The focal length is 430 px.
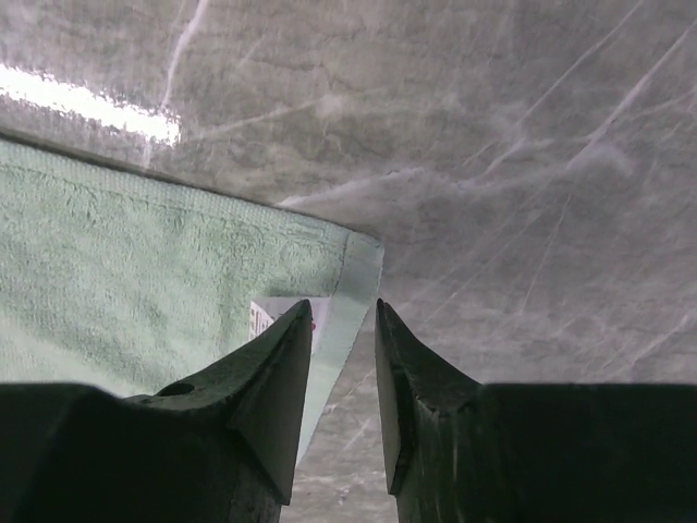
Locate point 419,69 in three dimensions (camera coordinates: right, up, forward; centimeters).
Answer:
(1.8, 5.4, 12.2)

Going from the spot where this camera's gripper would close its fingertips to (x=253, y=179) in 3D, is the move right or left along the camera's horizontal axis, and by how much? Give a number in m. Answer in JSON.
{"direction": "left", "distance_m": 0.028}

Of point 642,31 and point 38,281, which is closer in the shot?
point 642,31

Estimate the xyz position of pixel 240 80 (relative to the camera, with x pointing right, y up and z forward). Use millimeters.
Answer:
(-33, 51, 121)

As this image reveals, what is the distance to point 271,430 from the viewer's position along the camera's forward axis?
84 mm

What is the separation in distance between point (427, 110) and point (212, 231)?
8.2cm

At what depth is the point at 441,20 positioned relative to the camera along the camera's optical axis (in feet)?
0.378

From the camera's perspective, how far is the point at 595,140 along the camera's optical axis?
0.138 metres

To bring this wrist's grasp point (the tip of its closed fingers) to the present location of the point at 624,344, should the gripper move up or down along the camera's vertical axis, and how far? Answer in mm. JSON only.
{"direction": "down", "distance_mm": 21}

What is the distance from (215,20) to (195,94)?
0.068 ft

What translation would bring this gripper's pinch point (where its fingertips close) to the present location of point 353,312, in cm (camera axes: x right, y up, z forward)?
(0.4, -0.3, 2.4)

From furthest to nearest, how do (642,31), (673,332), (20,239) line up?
(673,332) → (20,239) → (642,31)

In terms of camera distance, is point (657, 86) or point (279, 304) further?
point (279, 304)

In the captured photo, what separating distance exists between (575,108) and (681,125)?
0.124ft

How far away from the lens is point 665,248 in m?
0.165

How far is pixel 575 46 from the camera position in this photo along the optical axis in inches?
4.76

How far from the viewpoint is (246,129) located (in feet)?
0.422

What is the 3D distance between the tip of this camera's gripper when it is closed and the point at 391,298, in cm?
2.9

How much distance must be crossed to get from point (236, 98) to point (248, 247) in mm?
52

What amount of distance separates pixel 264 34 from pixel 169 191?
0.058 metres

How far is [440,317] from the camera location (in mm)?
178

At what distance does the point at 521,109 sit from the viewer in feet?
0.428

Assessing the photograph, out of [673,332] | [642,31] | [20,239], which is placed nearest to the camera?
[642,31]

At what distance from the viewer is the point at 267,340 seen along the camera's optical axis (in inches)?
4.14

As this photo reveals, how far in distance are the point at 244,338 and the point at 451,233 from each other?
0.309 ft

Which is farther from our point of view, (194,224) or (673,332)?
(673,332)

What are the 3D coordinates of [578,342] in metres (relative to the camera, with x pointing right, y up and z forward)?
(0.101, -0.038, 0.193)
